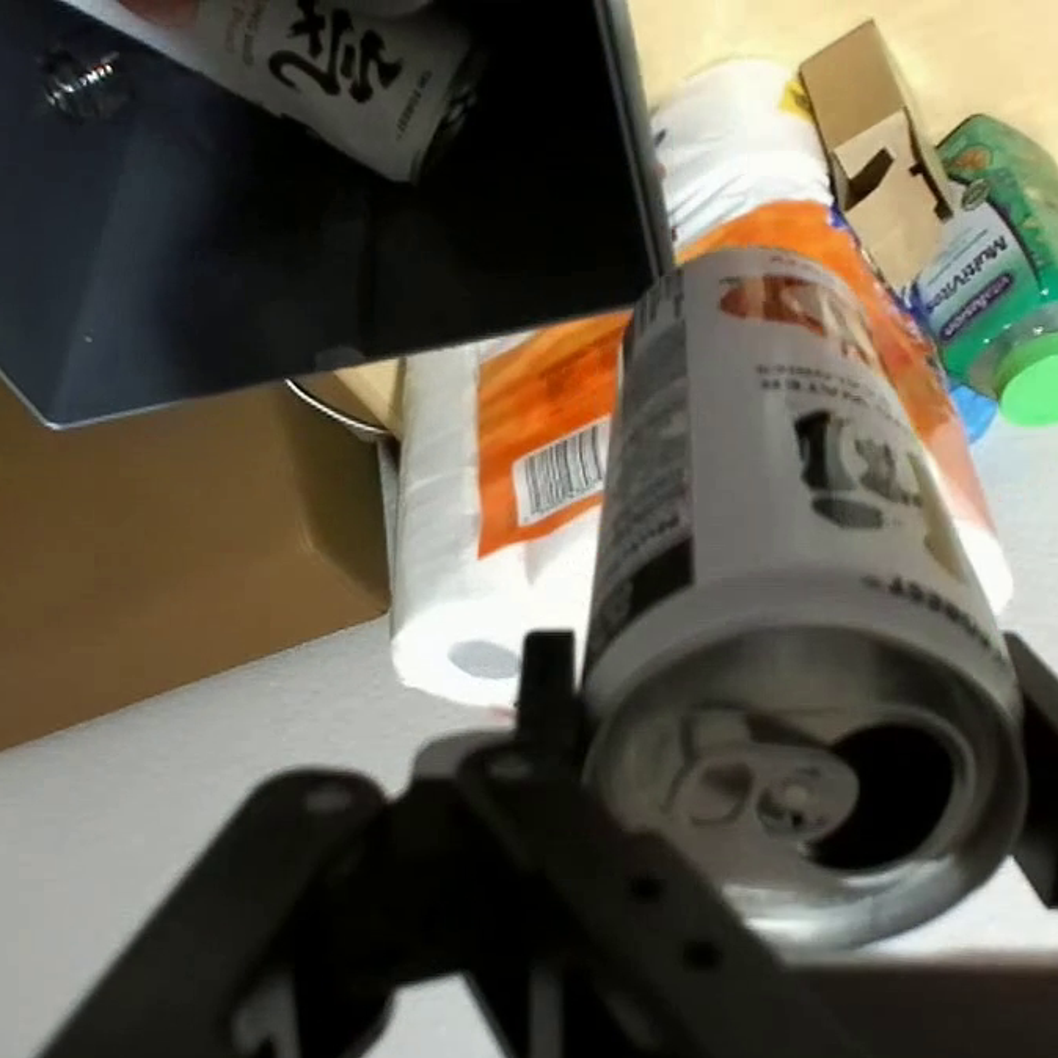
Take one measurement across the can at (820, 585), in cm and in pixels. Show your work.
Real size ≈ 5.3 cm
Endpoints: (583, 684), (955, 529)
Size in the image = √((955 − 583)² + (684 − 529)²) = 403 px
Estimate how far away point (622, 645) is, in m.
0.138
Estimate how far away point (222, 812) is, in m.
1.045
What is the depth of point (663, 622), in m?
0.136
